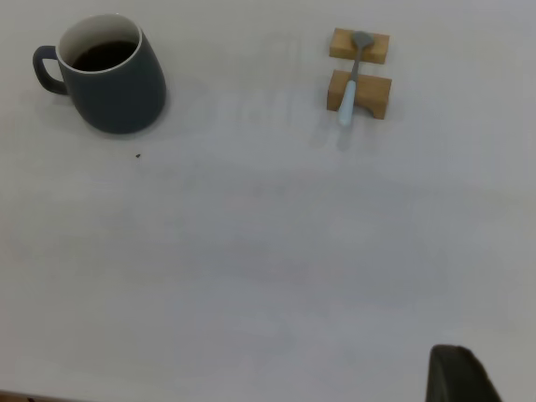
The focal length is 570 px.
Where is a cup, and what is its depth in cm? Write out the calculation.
Position in the image: (112, 83)
Opposite edges: (72, 100), (152, 49)
Size in pixels = √((152 - 72)² + (100 - 49)²) = 95 px
Physical size ≈ 9.0 cm
Distance = focal length × physical size / size in pixels = 570 × 9.0 / 95 = 54.0 cm
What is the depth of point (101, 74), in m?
0.504
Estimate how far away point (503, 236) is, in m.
0.508
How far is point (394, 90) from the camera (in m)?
0.590
